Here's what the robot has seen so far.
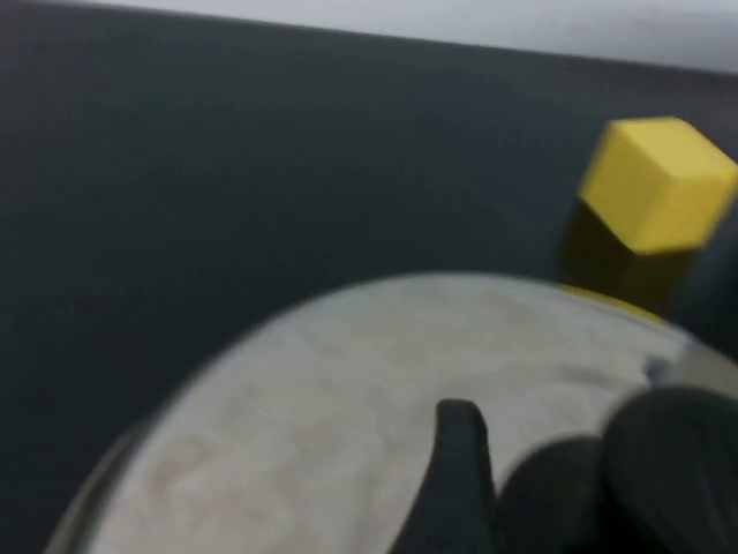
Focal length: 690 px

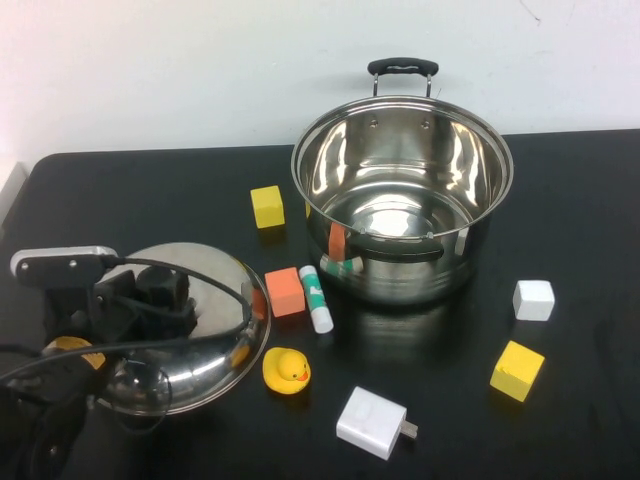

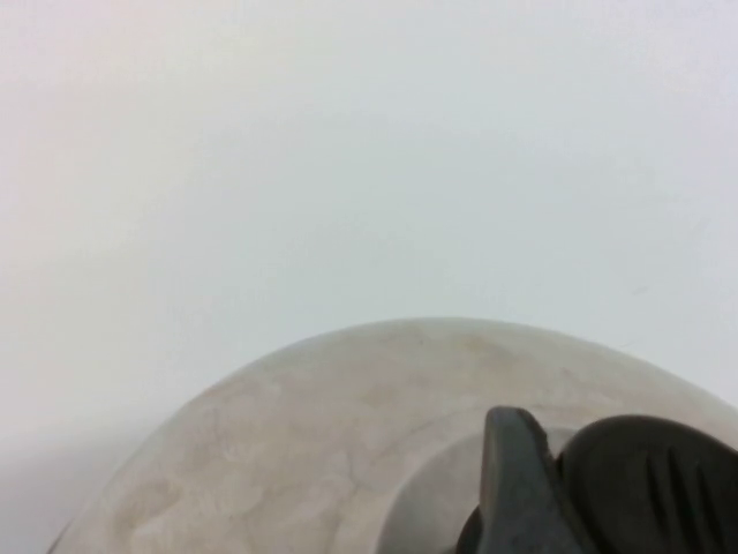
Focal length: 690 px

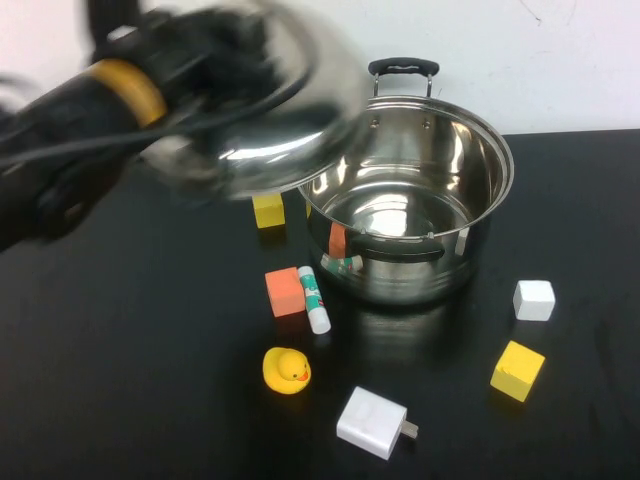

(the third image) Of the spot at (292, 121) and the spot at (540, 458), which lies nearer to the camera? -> The spot at (540, 458).
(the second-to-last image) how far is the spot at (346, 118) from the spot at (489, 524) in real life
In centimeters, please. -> Approx. 24.2 cm.
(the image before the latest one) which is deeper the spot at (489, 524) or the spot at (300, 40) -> The spot at (300, 40).
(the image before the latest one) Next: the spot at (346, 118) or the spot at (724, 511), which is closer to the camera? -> The spot at (724, 511).
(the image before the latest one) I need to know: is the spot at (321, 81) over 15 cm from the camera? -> Yes.
